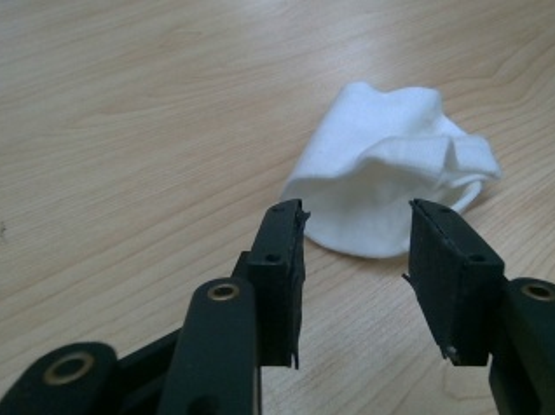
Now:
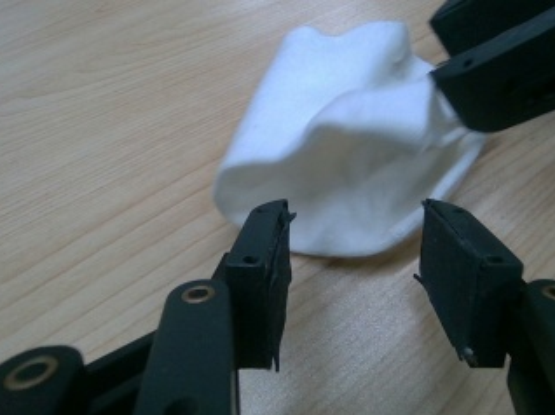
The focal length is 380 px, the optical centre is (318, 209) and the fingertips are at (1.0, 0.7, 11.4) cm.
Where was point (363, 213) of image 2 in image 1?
[382, 228]
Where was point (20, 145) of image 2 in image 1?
[103, 151]
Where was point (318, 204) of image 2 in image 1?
[352, 217]
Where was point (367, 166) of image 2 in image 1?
[390, 195]
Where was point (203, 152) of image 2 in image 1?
[249, 168]
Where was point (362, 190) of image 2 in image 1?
[383, 212]
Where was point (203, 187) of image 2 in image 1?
[249, 194]
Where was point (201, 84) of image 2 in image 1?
[247, 114]
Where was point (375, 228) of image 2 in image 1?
[388, 240]
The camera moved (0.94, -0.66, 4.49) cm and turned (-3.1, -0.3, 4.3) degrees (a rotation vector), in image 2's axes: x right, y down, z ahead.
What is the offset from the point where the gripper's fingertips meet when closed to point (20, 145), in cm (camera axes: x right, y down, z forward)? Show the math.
Match in image 1: (103, 151)
Lens distortion: small
Without the rotation = (103, 151) rotated by (3.1, 0.3, -4.3) degrees = (99, 146)
Shift in x = 99 - 20 = 79 px
Pixels from centre = 99 - 318 = -219 px
Depth = (focal length × move right - pixels from centre × move ahead) / shift = (380 × 0.94 - (-219) × 4.49) / 79 = (357.2 - (-983.31)) / 79 = 1340.51 / 79 = 17.0 cm
Right of the camera ≈ -13.5 cm
Down from the camera ≈ -2.9 cm
Offset = (right, down, depth) - fingertips = (-13.5, -2.9, 17.0) - (1.0, 0.7, 11.4) = (-14.5, -3.6, 5.6) cm
Between the fingers? no
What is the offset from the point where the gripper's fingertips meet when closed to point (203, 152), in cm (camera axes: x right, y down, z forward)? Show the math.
Match in image 1: (249, 168)
Lens distortion: small
Without the rotation = (249, 168) rotated by (3.1, 0.3, -4.3) degrees = (247, 152)
Shift in x = 247 - 203 = 44 px
Pixels from centre = 247 - 318 = -71 px
Depth = (focal length × move right - pixels from centre × move ahead) / shift = (380 × 0.94 - (-71) × 4.49) / 44 = (357.2 - (-318.79)) / 44 = 675.99 / 44 = 15.4 cm
Right of the camera = (x - centre x) × depth / focal length = (203 - 318) × 15.4 / 380 = -4.7 cm
Down from the camera = (y - centre y) × depth / focal length = (152 - 209) × 15.4 / 380 = -2.3 cm
Offset = (right, down, depth) - fingertips = (-4.7, -2.3, 15.4) - (1.0, 0.7, 11.4) = (-5.7, -3.0, 4.0) cm
Between the fingers? no
